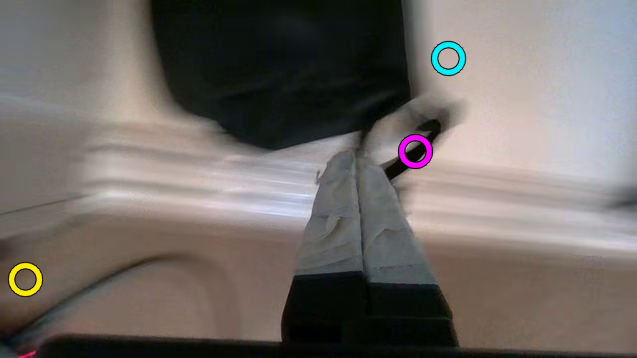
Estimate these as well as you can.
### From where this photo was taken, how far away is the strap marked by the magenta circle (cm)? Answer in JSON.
{"value_cm": 45.3}

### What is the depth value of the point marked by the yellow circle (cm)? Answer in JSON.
{"value_cm": 45.0}

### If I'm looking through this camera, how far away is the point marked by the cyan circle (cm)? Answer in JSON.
{"value_cm": 46.0}

